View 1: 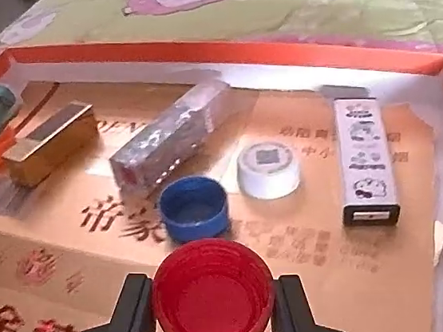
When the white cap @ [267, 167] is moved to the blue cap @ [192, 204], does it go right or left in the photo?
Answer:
left
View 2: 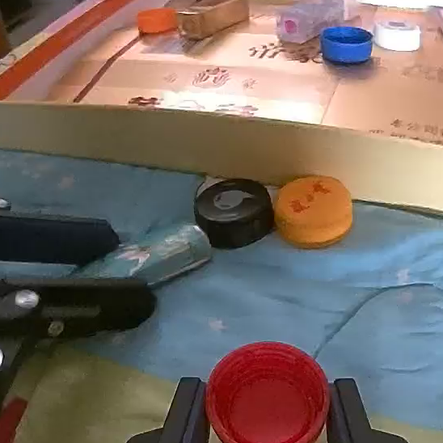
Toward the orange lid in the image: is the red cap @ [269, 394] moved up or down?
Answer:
up
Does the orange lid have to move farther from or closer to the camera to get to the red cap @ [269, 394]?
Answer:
closer
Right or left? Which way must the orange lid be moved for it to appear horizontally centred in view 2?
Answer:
left
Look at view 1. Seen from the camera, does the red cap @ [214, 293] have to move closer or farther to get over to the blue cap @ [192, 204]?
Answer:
farther
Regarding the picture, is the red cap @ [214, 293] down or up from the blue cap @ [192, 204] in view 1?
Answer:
down
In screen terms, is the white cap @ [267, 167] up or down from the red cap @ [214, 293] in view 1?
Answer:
up
